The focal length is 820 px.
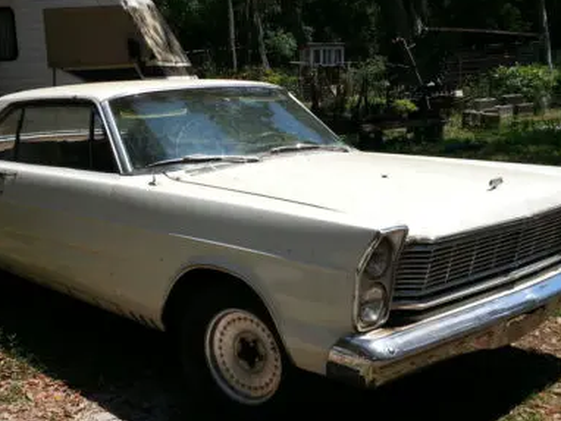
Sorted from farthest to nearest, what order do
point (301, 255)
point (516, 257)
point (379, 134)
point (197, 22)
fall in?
point (197, 22), point (379, 134), point (516, 257), point (301, 255)

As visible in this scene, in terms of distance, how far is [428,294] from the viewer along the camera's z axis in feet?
11.2

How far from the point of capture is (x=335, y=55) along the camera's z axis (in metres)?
27.1

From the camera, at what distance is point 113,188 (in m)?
4.12

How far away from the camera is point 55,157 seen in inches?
187

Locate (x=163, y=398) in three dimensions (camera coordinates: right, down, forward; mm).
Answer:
(-601, 968, 4193)

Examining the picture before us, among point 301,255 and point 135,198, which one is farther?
point 135,198

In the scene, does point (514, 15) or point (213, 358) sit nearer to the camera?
point (213, 358)

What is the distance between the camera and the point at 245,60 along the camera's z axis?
99.1 ft

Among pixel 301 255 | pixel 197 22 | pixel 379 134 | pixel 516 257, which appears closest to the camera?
pixel 301 255

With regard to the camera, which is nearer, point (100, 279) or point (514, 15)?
point (100, 279)

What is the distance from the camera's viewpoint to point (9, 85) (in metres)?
11.6

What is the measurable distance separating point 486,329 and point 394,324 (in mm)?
421

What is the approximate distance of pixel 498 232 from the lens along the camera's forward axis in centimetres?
364

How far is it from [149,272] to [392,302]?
1.25 m

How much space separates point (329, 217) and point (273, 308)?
44cm

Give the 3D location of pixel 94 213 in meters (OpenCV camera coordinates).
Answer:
(-0.96, 0.02, 4.21)

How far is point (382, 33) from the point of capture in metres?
37.2

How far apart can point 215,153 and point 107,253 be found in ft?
2.53

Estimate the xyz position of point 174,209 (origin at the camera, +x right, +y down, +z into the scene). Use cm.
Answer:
(-49, -1, 378)

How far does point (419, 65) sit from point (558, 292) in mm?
17389

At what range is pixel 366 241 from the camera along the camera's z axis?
309 cm

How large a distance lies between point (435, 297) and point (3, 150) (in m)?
3.12
